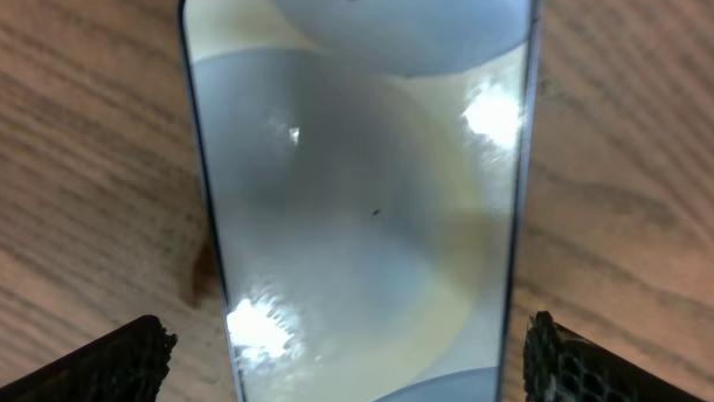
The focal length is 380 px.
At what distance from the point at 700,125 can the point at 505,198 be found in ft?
0.180

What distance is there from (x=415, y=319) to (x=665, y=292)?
7.8cm

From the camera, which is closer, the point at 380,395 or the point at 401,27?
the point at 401,27

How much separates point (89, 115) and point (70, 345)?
0.069 m

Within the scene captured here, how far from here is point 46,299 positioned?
105mm

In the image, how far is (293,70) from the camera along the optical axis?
82mm

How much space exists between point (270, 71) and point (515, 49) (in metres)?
0.055

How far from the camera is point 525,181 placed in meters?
0.101

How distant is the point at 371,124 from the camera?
8.5 centimetres

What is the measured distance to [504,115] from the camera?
8.9cm

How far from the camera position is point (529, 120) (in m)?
0.096

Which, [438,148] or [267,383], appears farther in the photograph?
[267,383]

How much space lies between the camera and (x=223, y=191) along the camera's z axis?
9.1cm

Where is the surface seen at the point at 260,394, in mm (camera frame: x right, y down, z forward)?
(-29, 58, 112)

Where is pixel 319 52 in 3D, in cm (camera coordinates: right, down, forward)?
(-0.8, -3.2, 8.1)

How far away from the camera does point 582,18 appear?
0.090 m

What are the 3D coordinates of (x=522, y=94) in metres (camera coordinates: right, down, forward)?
(0.039, -0.025, 0.090)

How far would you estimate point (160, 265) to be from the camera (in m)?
0.104

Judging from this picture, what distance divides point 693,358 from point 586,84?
0.096 m

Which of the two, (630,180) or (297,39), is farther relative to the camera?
(630,180)
